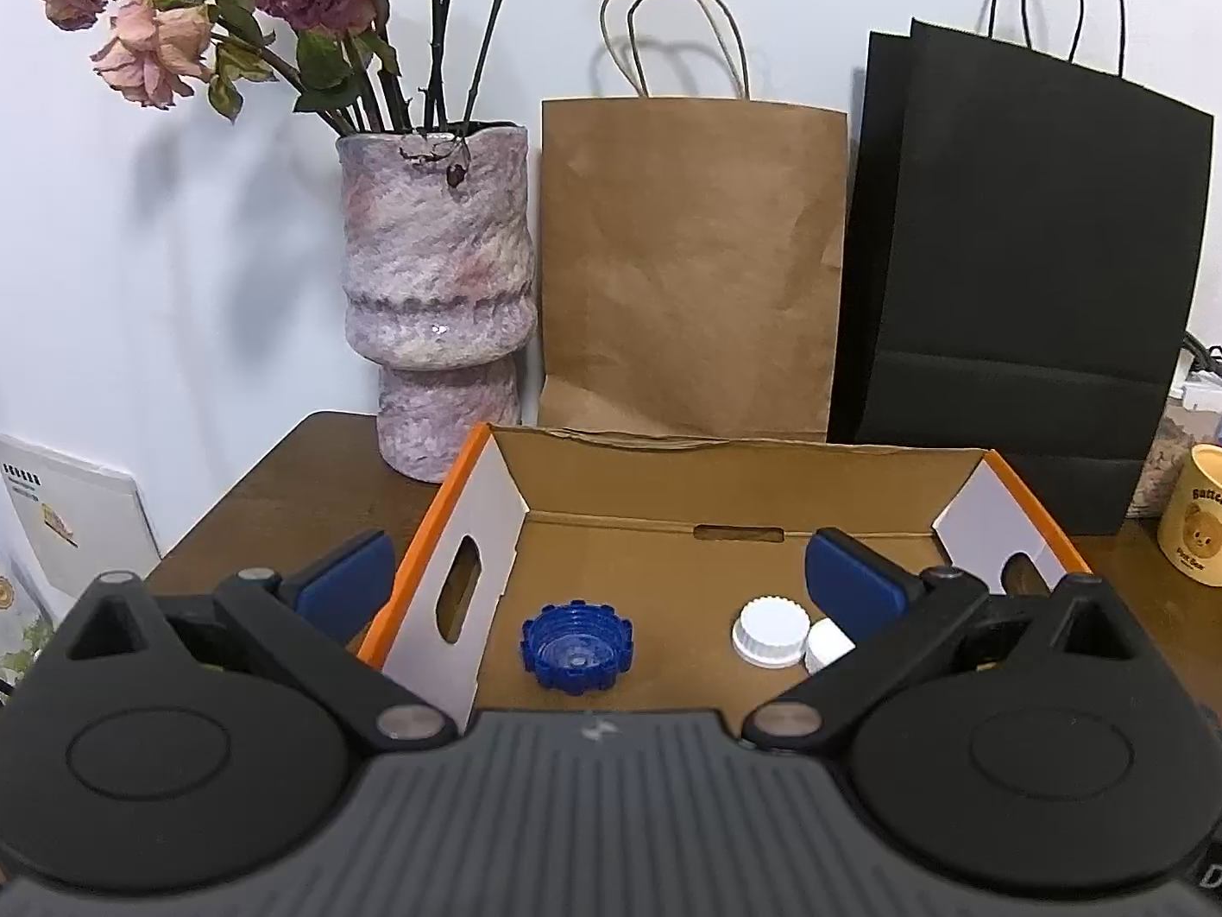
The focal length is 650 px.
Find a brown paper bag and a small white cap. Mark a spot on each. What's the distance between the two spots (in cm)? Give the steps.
Brown paper bag: at (693, 221), depth ≈ 40.1 cm
Small white cap: at (770, 627), depth ≈ 30.3 cm
Gap across the image ≈ 22.8 cm
Depth gap = 40.1 - 30.3 = 9.8 cm
Straight-line distance = sqrt(gap across the image^2 + depth gap^2) = sqrt(22.8^2 + 9.8^2) = 24.8 cm
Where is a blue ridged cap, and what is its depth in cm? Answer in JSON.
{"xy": [578, 646], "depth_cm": 28.5}
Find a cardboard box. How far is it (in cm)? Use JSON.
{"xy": [664, 529], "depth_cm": 40.2}
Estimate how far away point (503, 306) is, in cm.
40.7
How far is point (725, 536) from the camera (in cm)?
39.9
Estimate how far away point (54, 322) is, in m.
0.593
